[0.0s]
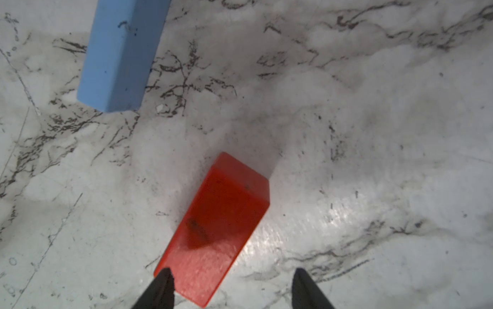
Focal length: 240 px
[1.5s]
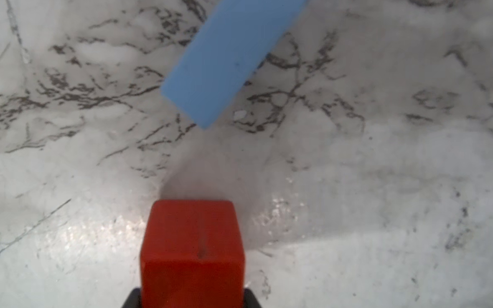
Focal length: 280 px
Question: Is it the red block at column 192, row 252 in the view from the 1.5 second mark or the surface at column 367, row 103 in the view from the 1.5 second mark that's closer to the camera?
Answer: The red block at column 192, row 252 in the view from the 1.5 second mark.

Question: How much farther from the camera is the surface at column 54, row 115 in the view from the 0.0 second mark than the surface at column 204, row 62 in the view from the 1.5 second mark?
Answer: 2.7in.

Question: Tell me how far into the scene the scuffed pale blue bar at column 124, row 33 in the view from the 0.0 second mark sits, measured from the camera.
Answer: Roughly 3.6in.

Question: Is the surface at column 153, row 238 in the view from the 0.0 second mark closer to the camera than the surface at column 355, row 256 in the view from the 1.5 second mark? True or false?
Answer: False.

